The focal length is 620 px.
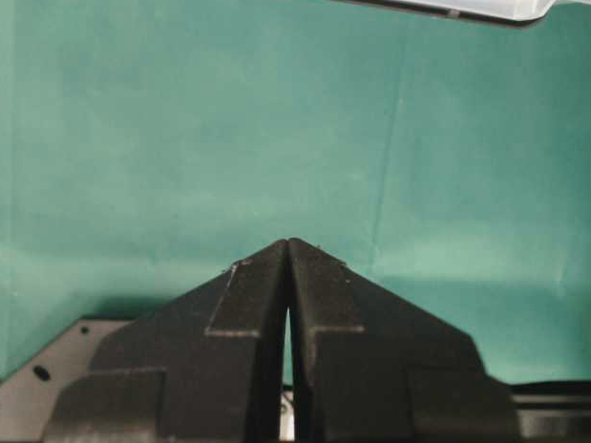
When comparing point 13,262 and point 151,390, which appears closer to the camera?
point 151,390

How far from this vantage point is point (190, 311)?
0.094 meters

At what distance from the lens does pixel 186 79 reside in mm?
357

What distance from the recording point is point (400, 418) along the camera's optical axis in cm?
6.9

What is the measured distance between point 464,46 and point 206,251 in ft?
0.668

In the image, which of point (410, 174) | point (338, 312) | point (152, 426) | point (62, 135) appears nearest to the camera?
point (152, 426)

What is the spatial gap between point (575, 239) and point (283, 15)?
25.4cm

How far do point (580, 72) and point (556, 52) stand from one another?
23 millimetres

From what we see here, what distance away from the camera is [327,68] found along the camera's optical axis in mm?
372

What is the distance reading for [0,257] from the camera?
35.9 centimetres

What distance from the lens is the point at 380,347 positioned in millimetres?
83

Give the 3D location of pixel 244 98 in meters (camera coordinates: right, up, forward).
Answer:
(-0.030, 0.072, 0.366)

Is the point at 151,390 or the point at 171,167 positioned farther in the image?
the point at 171,167

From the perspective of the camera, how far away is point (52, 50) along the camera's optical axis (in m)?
0.338

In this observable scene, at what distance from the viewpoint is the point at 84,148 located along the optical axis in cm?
35.4

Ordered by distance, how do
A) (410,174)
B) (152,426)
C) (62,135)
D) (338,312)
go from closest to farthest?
(152,426)
(338,312)
(62,135)
(410,174)

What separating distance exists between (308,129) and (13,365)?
0.755 feet

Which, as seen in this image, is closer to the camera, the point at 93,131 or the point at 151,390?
the point at 151,390

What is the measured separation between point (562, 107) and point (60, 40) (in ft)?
1.027

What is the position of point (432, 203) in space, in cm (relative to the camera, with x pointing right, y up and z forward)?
(9.0, 1.2, 40.8)

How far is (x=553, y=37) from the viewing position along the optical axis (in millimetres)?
397

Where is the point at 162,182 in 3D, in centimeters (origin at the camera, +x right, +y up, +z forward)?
(-7.9, 2.3, 36.8)

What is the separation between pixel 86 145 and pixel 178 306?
28.2 cm
